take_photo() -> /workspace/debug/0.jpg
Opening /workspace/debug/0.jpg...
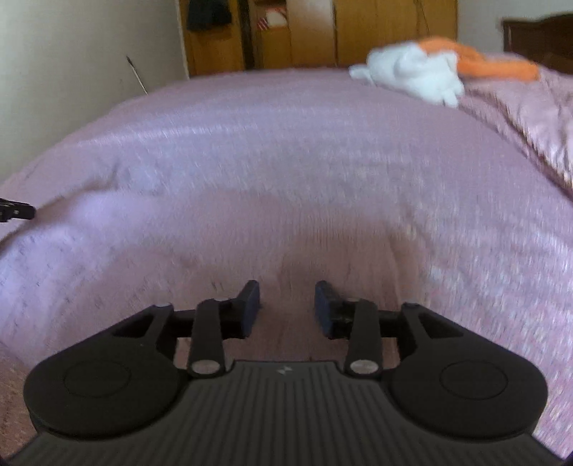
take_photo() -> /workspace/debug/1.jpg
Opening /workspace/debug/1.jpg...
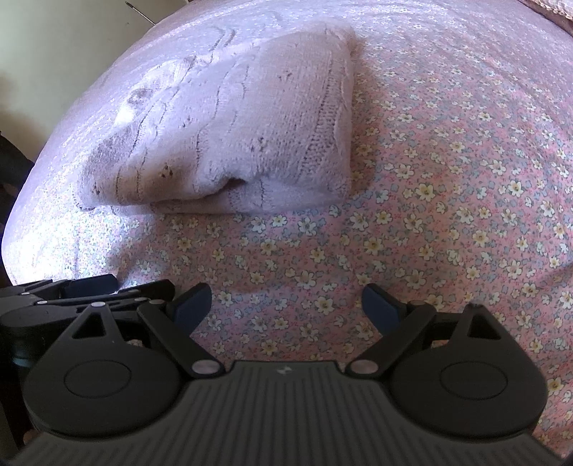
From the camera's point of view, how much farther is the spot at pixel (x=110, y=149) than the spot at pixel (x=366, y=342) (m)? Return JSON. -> {"result_m": 0.06}
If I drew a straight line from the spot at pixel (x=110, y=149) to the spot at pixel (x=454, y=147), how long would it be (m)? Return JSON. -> {"result_m": 0.29}
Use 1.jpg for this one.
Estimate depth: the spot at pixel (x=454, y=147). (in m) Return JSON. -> {"result_m": 0.17}
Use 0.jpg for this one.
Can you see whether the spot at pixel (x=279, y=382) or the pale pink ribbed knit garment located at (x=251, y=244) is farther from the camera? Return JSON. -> {"result": "pale pink ribbed knit garment located at (x=251, y=244)"}
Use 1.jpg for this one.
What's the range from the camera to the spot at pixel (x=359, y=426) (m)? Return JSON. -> {"result_m": 0.04}
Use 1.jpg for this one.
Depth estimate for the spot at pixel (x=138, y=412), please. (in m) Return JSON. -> {"result_m": 0.04}
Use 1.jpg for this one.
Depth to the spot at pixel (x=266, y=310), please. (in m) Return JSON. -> {"result_m": 0.17}
